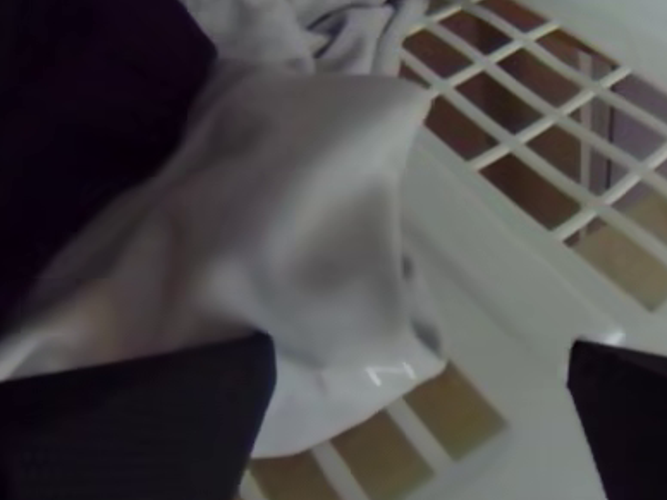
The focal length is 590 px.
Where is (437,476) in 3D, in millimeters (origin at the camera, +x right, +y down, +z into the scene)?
(22, 51, 124)

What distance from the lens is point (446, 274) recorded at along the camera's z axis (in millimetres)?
157

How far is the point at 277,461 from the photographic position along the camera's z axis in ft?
0.44

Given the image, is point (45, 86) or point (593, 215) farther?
point (593, 215)

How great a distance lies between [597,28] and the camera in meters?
0.21

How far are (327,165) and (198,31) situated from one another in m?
0.07

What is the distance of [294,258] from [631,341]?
0.09 metres

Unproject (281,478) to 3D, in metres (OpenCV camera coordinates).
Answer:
(-0.013, 0.054, 0.132)

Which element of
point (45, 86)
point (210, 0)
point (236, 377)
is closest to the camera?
point (236, 377)

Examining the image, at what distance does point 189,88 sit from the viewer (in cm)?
14.9

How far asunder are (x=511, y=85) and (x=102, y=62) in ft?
0.47

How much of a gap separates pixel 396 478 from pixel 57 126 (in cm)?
11.4

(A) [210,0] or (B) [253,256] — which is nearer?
(B) [253,256]

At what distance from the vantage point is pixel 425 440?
0.427 feet

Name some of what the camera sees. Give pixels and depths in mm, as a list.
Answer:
- crumpled white cloth (238, 227): 115 mm

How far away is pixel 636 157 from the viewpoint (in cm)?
17.2

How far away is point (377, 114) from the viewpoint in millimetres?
122

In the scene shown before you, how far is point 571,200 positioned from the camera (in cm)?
17.0
